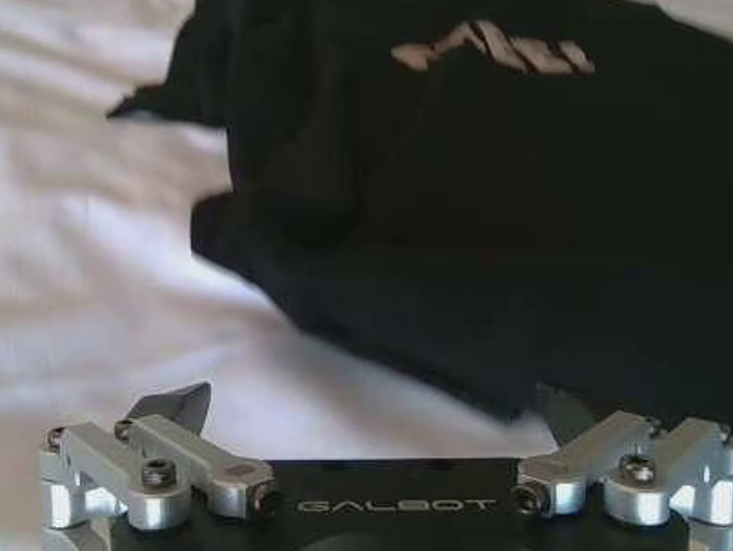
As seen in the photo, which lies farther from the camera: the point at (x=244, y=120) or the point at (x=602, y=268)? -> The point at (x=244, y=120).
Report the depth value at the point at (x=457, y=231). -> 325 mm.
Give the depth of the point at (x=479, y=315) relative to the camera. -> 271 mm.
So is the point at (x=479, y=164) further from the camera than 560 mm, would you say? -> No.
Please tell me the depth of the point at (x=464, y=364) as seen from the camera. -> 267 mm.
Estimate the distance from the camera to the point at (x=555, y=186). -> 363 mm.
